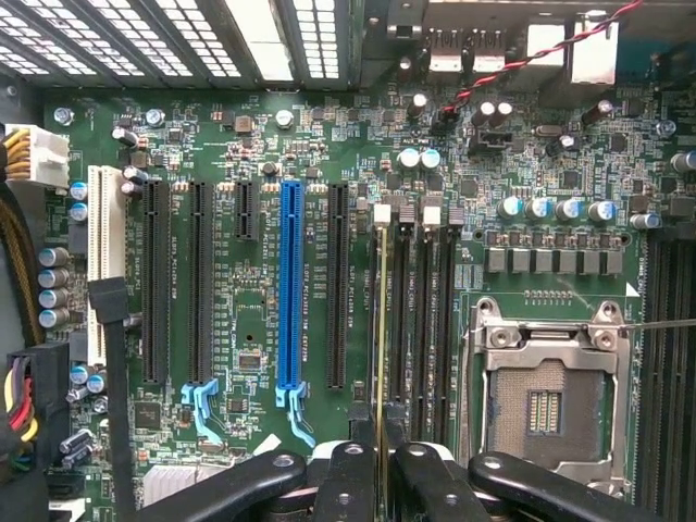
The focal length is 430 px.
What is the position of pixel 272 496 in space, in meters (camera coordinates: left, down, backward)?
(0.017, 0.051, -0.095)

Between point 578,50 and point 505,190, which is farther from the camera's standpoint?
point 505,190

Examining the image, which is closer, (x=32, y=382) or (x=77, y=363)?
(x=32, y=382)

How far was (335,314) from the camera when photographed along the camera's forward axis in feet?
0.63

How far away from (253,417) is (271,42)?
158 millimetres

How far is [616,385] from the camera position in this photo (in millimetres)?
193

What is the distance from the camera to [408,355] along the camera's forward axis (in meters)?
0.19

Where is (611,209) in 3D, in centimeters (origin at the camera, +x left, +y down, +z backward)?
(-11.6, -2.5, -18.6)

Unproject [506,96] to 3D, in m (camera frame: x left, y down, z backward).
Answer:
(-0.072, -0.077, -0.192)

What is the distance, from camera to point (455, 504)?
85mm

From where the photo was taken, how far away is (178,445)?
0.20 metres

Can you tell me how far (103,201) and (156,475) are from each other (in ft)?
0.41

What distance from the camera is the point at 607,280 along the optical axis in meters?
0.19

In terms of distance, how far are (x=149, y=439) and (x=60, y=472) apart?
4.4cm

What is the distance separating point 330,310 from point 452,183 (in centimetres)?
8.0

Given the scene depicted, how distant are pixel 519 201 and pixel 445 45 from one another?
0.07m

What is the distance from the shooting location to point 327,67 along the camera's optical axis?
169 mm

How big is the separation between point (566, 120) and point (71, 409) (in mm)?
265

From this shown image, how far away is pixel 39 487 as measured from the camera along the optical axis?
176mm

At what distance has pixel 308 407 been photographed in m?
0.20
